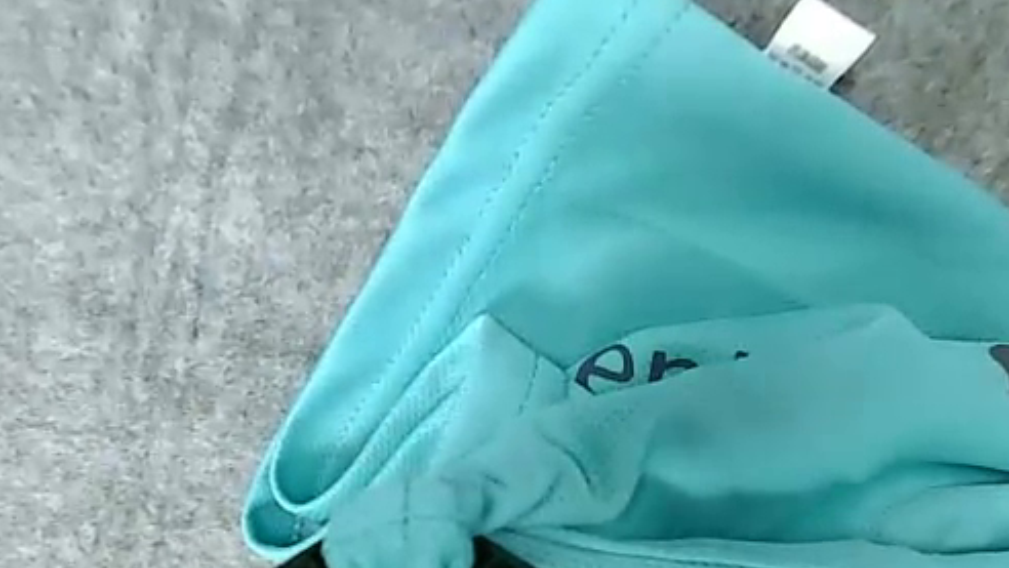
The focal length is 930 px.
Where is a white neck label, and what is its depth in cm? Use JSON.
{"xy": [813, 44], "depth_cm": 14.4}
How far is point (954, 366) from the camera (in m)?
0.162
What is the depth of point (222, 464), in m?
0.196
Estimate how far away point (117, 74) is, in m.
0.159
